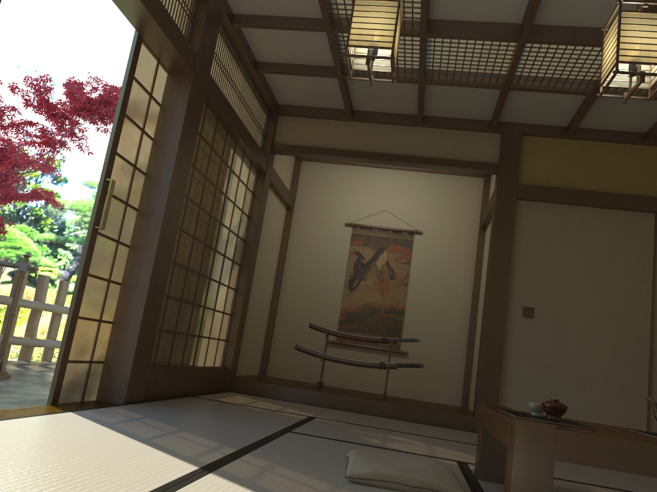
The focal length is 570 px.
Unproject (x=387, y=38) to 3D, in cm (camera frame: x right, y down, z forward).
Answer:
(27, -95, 259)

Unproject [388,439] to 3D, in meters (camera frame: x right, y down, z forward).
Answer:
(0.39, 1.26, 3.70)

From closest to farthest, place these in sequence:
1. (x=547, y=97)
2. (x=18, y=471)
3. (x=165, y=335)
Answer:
(x=18, y=471)
(x=165, y=335)
(x=547, y=97)

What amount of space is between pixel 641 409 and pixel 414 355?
2.42 metres

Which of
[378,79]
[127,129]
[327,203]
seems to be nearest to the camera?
[378,79]

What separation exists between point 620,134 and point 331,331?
11.3ft

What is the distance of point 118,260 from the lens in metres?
3.61

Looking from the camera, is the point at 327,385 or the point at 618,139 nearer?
the point at 618,139

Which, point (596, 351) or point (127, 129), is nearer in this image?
point (127, 129)

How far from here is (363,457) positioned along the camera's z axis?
2.34 meters

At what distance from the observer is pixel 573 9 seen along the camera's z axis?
12.8 feet

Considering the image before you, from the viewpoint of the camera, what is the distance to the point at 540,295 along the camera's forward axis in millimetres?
5323

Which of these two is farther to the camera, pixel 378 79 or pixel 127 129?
pixel 127 129

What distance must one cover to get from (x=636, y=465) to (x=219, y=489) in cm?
135

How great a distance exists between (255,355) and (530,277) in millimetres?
3153

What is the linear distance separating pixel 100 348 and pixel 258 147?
2.68 metres

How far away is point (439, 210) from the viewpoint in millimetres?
7006

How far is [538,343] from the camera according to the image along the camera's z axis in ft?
17.2

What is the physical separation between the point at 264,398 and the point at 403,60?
3258 mm

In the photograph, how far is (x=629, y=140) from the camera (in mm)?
5437

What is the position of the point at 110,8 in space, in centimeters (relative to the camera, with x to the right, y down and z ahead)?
(-412, -449, 1074)

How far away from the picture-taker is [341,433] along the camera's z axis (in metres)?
3.63

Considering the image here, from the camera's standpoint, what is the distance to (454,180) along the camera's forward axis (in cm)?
706
